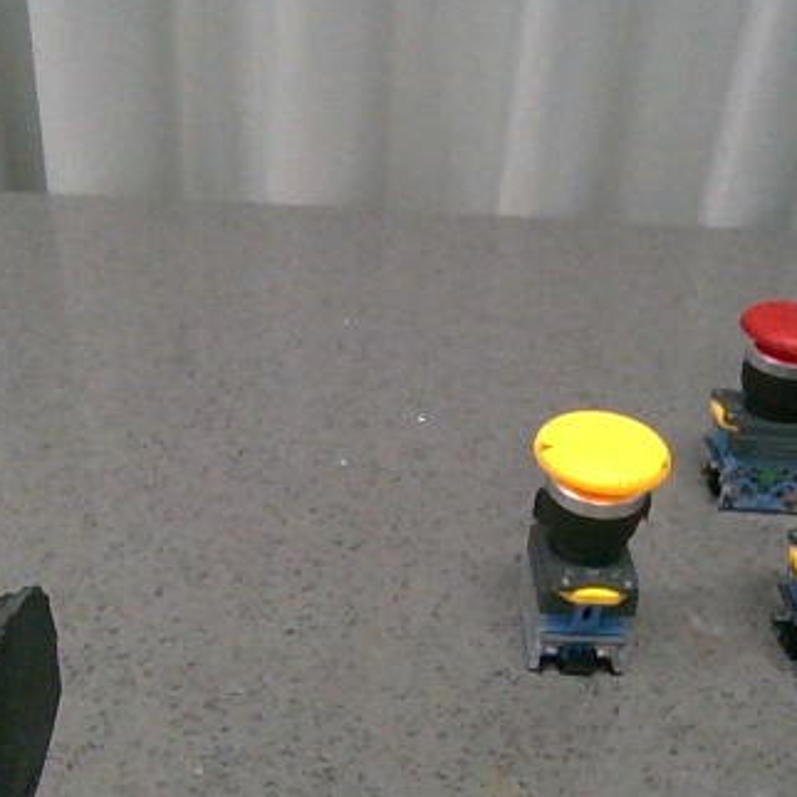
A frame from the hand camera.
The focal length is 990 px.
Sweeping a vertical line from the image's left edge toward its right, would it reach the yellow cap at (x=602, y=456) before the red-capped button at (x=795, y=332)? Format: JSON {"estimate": "yes"}
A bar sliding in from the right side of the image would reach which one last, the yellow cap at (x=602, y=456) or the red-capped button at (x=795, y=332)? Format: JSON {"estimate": "the yellow cap"}
